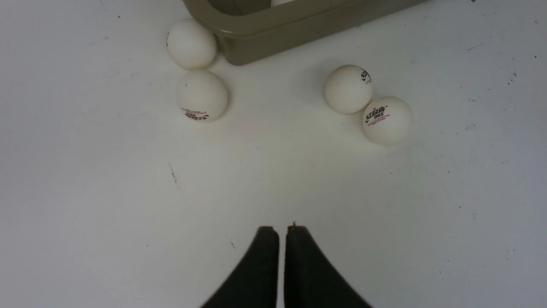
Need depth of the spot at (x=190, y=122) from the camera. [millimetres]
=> 322
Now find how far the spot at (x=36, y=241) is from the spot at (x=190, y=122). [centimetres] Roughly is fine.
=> 14
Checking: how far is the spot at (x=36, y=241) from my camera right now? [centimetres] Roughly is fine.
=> 27
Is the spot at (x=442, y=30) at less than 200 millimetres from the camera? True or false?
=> false
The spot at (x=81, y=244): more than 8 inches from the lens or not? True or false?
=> true
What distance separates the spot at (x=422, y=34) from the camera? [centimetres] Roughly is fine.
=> 39
